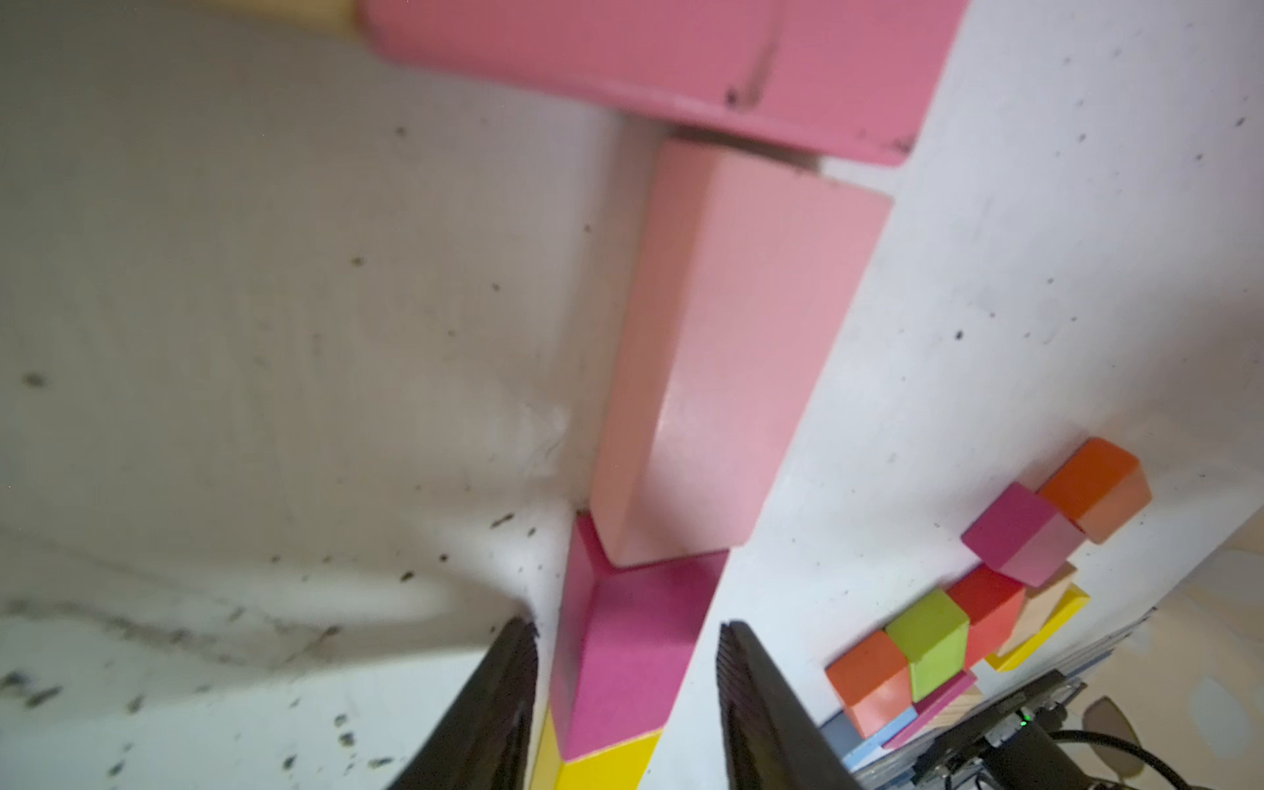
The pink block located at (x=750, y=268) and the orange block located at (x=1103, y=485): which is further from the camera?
The orange block.
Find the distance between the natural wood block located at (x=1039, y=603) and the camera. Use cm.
21.1 cm.
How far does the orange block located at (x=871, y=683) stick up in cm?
1.6 cm.
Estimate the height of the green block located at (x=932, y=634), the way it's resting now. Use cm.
1.6 cm.
